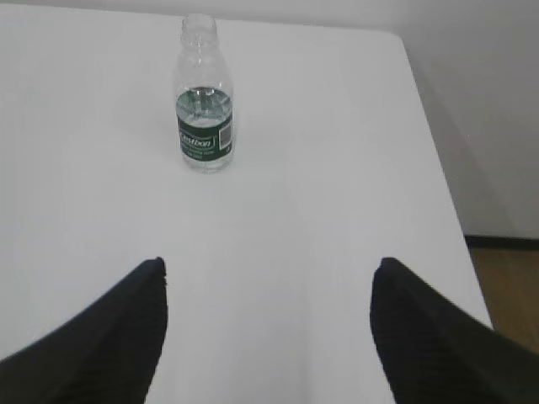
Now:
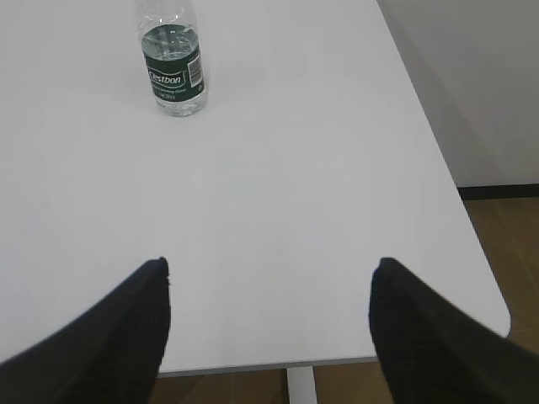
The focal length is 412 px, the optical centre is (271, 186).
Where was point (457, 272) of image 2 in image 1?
hidden
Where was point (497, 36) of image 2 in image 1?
[524, 99]
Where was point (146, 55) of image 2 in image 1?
[180, 118]
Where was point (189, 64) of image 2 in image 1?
[220, 131]
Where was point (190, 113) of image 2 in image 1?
[216, 170]
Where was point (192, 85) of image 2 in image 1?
[220, 148]
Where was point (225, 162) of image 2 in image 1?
[245, 228]
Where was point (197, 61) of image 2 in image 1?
[228, 128]
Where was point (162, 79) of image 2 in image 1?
[192, 141]
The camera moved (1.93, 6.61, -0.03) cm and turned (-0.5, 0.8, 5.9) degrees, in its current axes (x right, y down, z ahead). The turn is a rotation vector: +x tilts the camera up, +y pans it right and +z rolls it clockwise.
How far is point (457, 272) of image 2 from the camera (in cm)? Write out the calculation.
Match in image 1: hidden, so can't triangulate
Depth by eye ≈ 35.1 cm
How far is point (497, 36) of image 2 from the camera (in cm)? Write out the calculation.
Match in image 1: (524, 99)
Lens distortion: small
Without the rotation = (524, 99) rotated by (0.5, -0.8, -5.9) degrees = (506, 71)
Parallax in y = 71 − 36 = 35 px
Pixels from centre = 71 − 186 = -115 px
Depth = (focal length × move down − pixels from centre × move ahead) / parallax = (412 × 6.61 − (-115) × (-0.03)) / 35 = (2723.32 − 3.45) / 35 = 2719.87 / 35 = 77.7 cm
